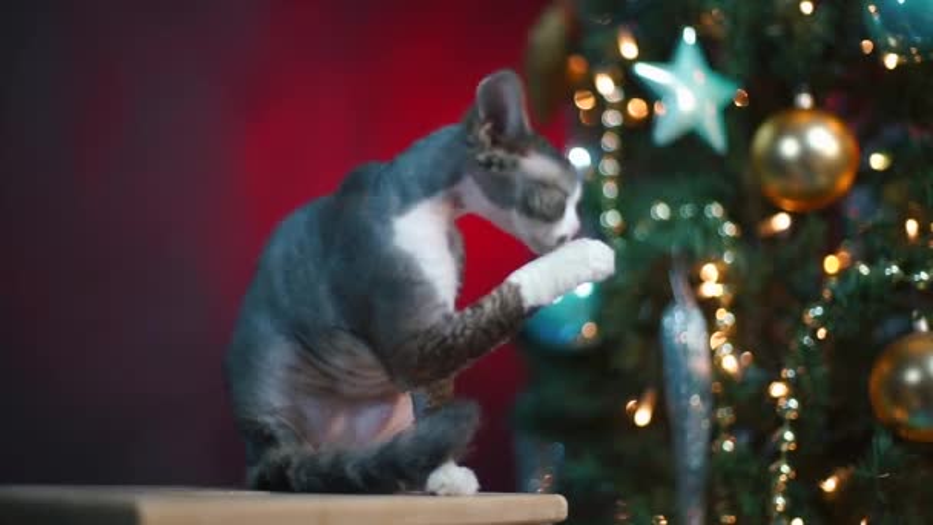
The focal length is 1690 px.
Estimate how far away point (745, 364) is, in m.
1.309
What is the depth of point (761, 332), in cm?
135.2
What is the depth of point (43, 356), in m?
1.241
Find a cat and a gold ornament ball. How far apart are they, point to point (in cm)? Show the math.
Cat: at (393, 306), depth ~ 95.8 cm
Gold ornament ball: at (804, 158), depth ~ 122.6 cm
Offset across the image ~ 30.4 cm
Depth offset = 122.6 - 95.8 = 26.8 cm
Distance = sqrt(offset across the image**2 + depth offset**2) = sqrt(30.4**2 + 26.8**2) = 40.5 cm
